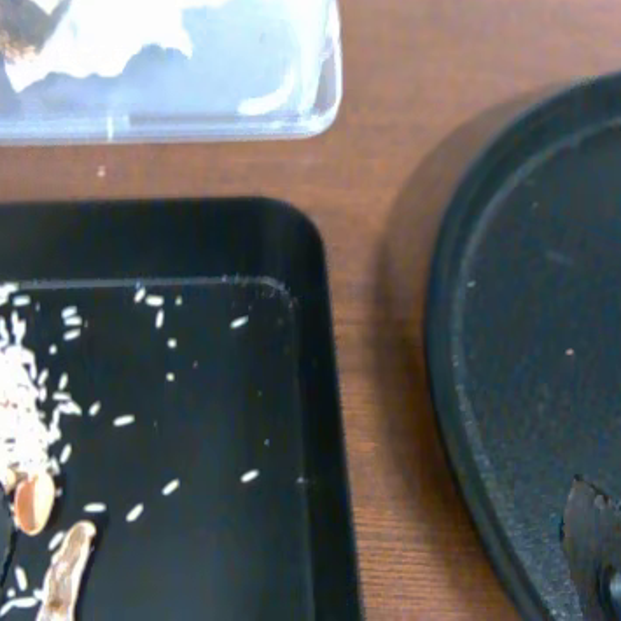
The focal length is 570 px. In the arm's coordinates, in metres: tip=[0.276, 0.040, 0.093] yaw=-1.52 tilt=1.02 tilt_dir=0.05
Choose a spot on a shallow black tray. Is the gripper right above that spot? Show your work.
Shallow black tray: at (233, 551)
Spot straight below the gripper: (285, 583)
Offset right in the picture ≈ -0.017 m
Offset up in the picture ≈ 0.009 m
Picture right, in the arm's axes = (cos(yaw), sin(yaw)) = (cos(-1.52), sin(-1.52)) = (0.051, -0.999)
Picture up, in the arm's axes = (-sin(yaw), cos(yaw)) = (0.999, 0.051)
Move = offset right · picture right + offset up · picture up = -0.017 · (0.051, -0.999) + 0.009 · (0.999, 0.051) = (0.008, 0.017) m
Goal = tip + move = (0.276, 0.040) + (0.008, 0.017) = (0.284, 0.057) m
Distance to move = √(0.008² + 0.017²) = 0.019 m
Lined up (within 0.02 m)? 0.019 < 0.02, so yes
